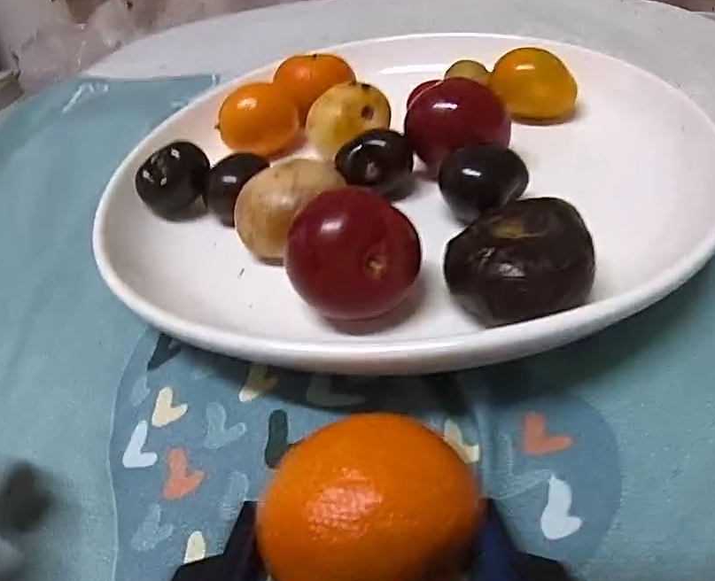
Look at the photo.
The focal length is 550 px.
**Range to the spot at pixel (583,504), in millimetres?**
About 114 mm from the camera.

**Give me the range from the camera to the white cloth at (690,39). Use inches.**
About 13.3 in from the camera.

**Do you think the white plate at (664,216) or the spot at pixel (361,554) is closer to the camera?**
It looks like the spot at pixel (361,554) is nearer.

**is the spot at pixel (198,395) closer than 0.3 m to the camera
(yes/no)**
Yes.

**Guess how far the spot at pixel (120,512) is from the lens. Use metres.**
0.135 m.

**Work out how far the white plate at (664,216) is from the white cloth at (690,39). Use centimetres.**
About 28.8 cm, straight-line.

